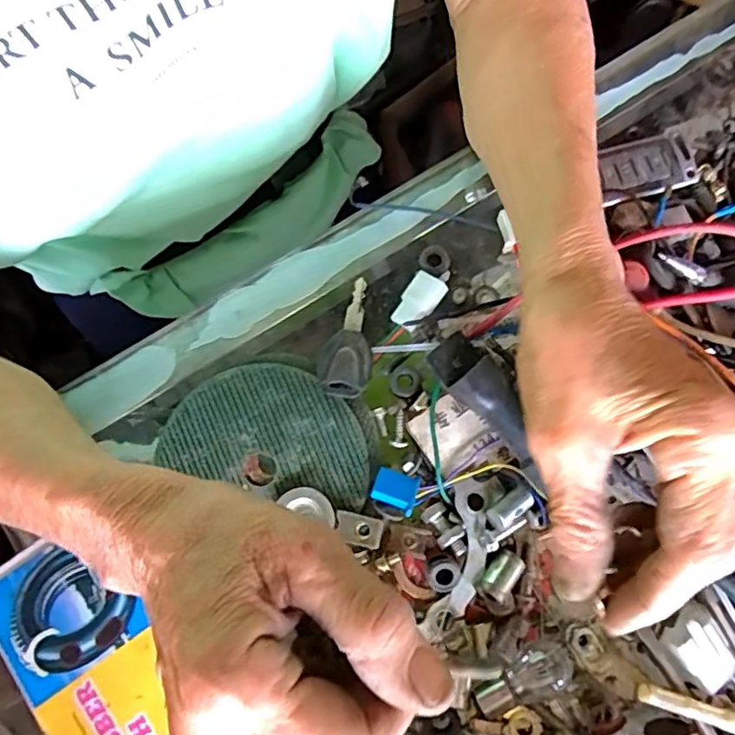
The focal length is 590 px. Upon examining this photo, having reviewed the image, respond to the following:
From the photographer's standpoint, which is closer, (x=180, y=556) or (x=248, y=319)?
(x=180, y=556)

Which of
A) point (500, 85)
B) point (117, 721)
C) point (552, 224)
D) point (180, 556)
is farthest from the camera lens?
point (500, 85)

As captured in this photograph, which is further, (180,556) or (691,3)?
(691,3)

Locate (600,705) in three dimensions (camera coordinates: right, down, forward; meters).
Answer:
(0.105, 0.153, 0.266)

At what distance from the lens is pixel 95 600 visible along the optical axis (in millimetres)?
267

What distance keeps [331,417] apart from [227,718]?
0.158 metres

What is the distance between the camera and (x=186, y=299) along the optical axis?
1.447 feet

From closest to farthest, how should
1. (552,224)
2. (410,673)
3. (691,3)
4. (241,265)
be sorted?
(410,673)
(552,224)
(241,265)
(691,3)

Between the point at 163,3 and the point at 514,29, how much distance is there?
167mm

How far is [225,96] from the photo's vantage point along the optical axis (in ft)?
0.982

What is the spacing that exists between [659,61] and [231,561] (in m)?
0.355

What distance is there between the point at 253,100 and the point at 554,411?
0.225m

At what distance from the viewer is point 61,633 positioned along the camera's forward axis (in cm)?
26.5

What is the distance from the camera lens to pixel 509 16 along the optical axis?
11.76 inches

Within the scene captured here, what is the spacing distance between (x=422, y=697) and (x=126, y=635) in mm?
162

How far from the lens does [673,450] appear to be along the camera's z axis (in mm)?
187

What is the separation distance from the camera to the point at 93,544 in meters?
0.220

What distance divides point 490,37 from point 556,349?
7.56 inches

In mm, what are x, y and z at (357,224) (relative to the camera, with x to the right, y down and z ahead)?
(-5, -78, 325)

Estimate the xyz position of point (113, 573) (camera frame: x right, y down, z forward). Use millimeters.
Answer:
(-94, 76, 217)

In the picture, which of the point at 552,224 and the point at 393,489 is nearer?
the point at 552,224

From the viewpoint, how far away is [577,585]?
215 millimetres

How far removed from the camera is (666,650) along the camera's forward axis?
0.268 meters
